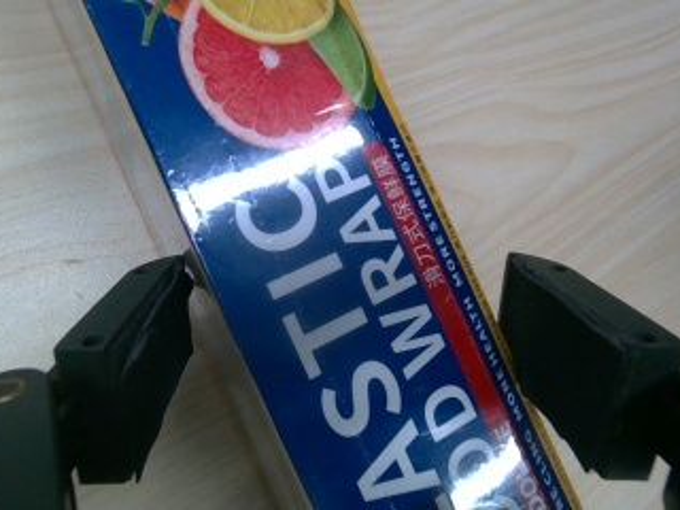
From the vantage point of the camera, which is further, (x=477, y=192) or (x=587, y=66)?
(x=587, y=66)

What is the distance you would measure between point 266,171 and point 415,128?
97 millimetres

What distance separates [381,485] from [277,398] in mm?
23

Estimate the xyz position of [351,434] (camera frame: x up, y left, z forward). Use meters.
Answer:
(-0.030, -0.002, 0.077)

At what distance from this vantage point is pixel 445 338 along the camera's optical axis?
0.085 meters

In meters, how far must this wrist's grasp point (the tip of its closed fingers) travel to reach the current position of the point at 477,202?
0.077

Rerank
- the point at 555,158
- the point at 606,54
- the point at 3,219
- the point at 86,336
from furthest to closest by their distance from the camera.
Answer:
the point at 606,54
the point at 555,158
the point at 3,219
the point at 86,336

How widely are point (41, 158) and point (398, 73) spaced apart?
116 millimetres

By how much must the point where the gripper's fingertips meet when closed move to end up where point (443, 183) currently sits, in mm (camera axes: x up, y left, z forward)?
(32, -36, 49)

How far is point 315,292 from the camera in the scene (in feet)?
0.256

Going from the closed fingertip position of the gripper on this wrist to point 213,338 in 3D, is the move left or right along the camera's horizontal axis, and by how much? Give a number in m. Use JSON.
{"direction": "left", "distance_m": 0.033}

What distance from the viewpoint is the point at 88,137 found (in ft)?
0.382

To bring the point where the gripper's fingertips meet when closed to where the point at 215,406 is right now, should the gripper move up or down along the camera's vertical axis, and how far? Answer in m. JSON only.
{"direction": "down", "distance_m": 0.033}

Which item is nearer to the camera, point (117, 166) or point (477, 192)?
point (117, 166)

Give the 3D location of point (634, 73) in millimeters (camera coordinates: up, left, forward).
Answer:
(82, -132, 220)

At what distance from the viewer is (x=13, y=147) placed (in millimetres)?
108

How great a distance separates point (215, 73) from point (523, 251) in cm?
13.3

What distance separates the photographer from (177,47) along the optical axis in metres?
0.077

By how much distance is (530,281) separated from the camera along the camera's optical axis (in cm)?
8.8

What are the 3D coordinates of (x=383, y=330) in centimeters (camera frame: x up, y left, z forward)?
(-1.3, -0.7, 8.1)

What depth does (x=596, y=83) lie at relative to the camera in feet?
0.680

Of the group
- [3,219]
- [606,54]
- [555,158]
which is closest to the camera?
[3,219]

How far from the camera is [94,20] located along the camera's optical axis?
0.073 meters

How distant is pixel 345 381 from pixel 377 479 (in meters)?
0.017

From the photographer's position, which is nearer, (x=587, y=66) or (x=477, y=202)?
(x=477, y=202)

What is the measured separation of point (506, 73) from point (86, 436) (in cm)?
18.6

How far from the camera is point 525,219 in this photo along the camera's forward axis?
0.581ft
